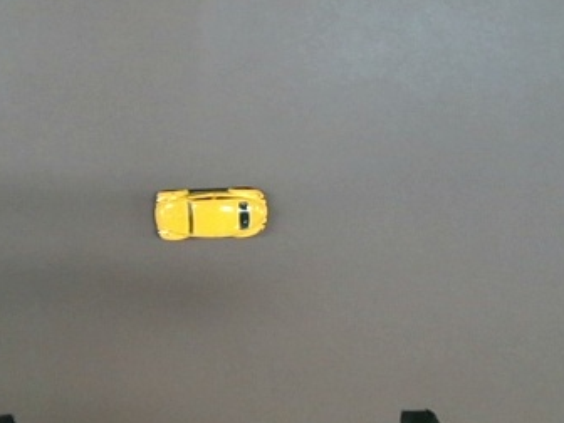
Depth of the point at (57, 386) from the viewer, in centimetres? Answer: about 67.4 centimetres
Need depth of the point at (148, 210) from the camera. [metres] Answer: about 0.637 metres
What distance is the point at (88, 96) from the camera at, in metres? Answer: about 0.618 metres
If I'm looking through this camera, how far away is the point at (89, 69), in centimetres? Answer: about 61.3 centimetres
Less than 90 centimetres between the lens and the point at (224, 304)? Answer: yes
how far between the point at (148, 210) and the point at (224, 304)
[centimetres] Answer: about 12.0 centimetres
